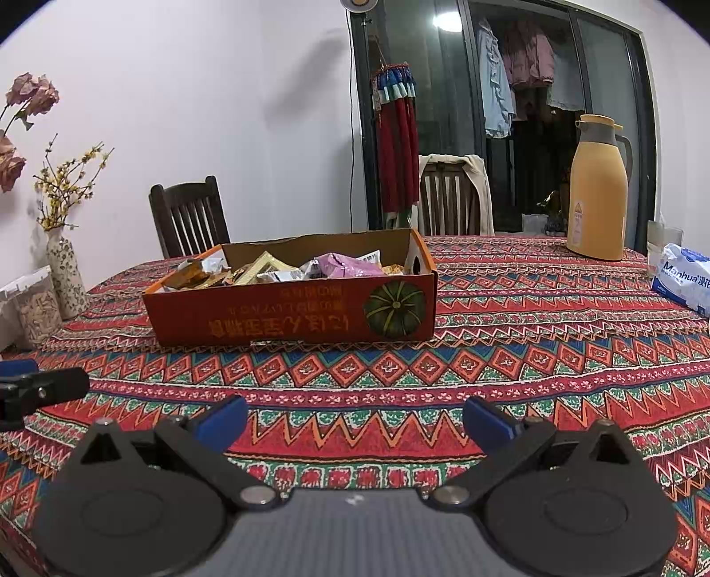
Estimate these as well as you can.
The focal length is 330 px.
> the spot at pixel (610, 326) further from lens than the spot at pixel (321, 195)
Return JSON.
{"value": false}
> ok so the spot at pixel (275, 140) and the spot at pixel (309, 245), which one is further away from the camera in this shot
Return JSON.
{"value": "spot at pixel (275, 140)"}
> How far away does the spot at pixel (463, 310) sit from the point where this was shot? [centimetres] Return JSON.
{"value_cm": 38.3}
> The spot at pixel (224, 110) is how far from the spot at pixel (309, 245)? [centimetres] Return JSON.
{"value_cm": 128.3}
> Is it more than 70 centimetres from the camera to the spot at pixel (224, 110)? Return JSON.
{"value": true}
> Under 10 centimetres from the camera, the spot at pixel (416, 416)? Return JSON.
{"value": false}
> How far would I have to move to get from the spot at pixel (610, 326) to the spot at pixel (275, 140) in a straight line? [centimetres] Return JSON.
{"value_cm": 201.7}
